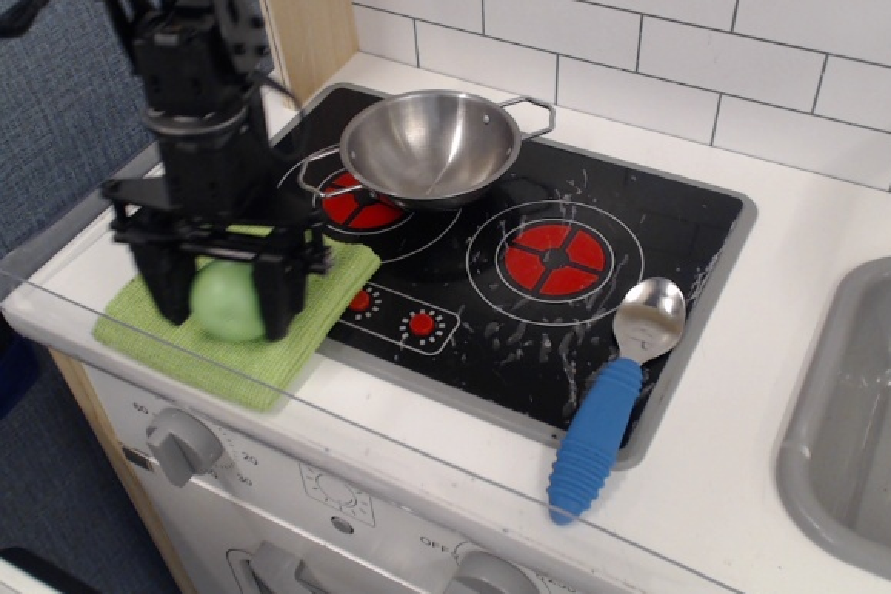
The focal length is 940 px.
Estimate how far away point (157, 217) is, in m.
0.412
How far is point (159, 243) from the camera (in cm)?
40.8
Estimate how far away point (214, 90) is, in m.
0.358
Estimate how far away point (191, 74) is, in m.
0.353
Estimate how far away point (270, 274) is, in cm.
40.0
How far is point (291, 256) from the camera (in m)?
0.402
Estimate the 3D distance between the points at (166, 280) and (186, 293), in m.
0.021
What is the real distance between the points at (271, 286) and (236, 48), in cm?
10.4
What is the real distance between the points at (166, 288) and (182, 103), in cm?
9.8
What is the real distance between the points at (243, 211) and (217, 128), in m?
0.044
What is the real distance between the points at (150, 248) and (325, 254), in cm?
7.6
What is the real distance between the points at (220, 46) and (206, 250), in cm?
9.6
